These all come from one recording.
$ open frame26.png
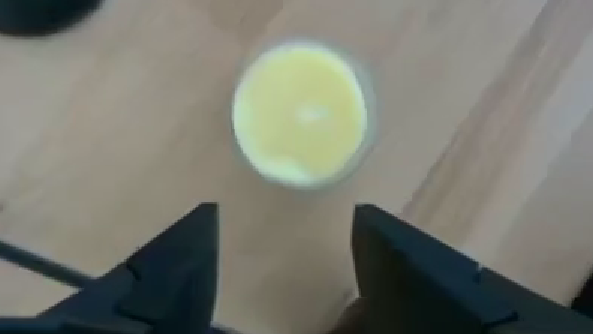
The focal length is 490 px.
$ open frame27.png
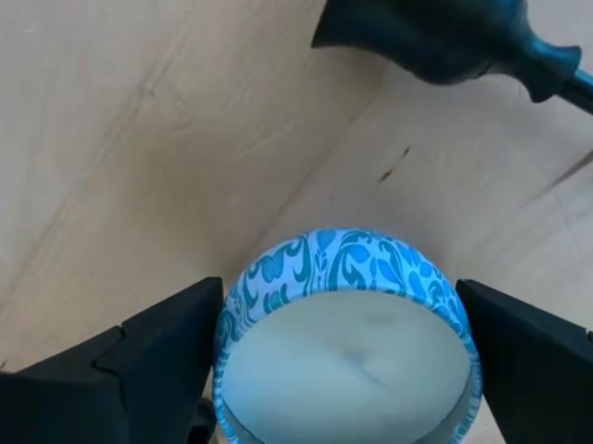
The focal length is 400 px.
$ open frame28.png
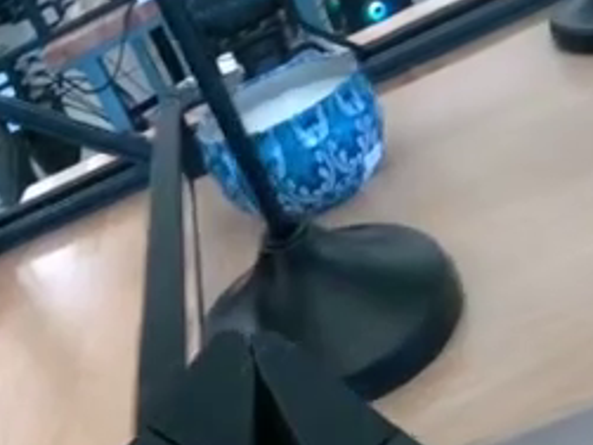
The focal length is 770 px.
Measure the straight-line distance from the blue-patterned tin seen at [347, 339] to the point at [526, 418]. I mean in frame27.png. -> ~3.9 cm.
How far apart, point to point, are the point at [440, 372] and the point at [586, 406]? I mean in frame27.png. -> ~3.6 cm.
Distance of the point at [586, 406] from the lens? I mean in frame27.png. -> ~6.2 cm.
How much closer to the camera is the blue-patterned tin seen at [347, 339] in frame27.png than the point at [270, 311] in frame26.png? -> 11.2 cm.
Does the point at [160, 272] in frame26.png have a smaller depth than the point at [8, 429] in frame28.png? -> Yes.
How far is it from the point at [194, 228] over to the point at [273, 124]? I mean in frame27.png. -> ~3.5 cm.
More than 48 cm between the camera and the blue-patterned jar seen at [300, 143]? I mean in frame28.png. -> No.
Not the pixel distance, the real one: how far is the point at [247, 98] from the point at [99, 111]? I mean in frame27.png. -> ~3.5 cm.
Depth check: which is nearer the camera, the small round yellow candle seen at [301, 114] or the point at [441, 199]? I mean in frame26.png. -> The small round yellow candle seen at [301, 114].
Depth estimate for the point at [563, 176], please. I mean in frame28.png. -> ~22.2 cm.
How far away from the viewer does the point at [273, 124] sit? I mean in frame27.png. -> ~9.6 cm.
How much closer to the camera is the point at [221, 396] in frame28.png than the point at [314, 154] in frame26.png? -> 8.8 cm.
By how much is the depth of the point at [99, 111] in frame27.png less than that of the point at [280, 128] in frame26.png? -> 7.1 cm.
